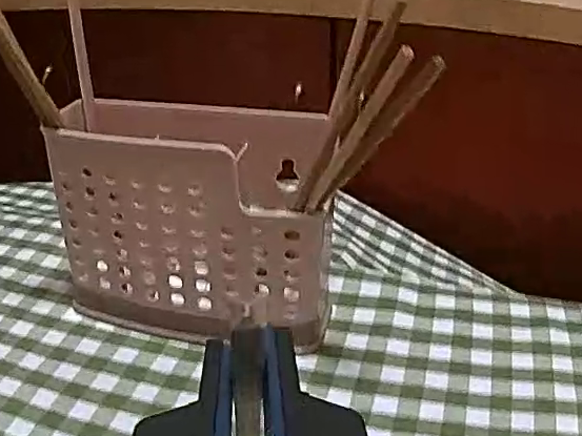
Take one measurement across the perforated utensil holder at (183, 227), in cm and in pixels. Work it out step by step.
Real size: about 15.4 cm
Opposite edges: (177, 335), (192, 105)
Apparent size = sqrt((192 - 177)^2 + (335 - 105)^2) = 230 px
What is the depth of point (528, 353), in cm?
40.1
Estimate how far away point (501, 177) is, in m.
0.686
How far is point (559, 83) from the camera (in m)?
0.615
